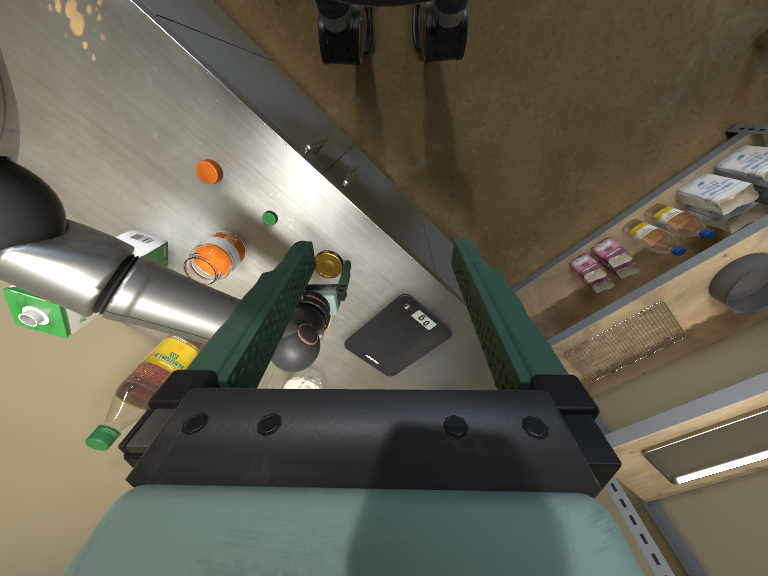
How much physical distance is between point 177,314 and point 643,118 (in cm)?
176.6

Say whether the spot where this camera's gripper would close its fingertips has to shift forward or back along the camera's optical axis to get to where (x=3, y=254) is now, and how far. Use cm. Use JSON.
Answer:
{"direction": "forward", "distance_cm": 3.7}

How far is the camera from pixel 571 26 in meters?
1.05

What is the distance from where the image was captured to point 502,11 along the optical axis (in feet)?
3.40

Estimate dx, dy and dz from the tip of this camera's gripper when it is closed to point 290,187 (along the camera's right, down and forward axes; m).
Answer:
(-0.167, -0.160, 0.342)

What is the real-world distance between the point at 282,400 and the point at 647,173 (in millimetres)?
1858

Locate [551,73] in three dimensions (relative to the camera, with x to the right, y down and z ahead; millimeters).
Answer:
(669, -857, 1130)

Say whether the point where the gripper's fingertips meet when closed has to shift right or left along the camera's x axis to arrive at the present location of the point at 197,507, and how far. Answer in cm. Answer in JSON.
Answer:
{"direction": "left", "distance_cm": 2.8}

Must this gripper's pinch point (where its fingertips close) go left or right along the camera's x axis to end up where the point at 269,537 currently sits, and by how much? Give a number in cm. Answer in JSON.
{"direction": "left", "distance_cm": 1.6}

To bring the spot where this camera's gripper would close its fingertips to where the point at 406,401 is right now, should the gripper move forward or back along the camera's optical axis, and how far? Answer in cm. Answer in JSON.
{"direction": "back", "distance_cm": 10.7}

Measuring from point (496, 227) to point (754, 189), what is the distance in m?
0.91

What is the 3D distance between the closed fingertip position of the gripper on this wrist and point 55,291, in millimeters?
270

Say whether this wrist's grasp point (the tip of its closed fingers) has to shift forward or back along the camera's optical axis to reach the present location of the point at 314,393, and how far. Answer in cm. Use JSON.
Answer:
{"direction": "back", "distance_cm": 10.5}

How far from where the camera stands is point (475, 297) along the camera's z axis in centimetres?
11.9

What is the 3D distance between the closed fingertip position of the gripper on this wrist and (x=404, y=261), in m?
0.42

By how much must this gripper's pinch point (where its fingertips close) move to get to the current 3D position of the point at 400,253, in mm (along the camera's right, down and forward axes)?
(34, -49, 405)

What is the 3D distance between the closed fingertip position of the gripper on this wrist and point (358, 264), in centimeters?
42.6

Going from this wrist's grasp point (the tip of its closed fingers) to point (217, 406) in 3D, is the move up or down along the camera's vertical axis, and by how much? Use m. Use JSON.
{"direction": "down", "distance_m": 0.046}

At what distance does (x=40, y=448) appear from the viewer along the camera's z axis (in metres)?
0.49

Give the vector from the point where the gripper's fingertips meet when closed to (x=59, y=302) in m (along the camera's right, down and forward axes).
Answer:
(-0.269, 0.033, 0.068)
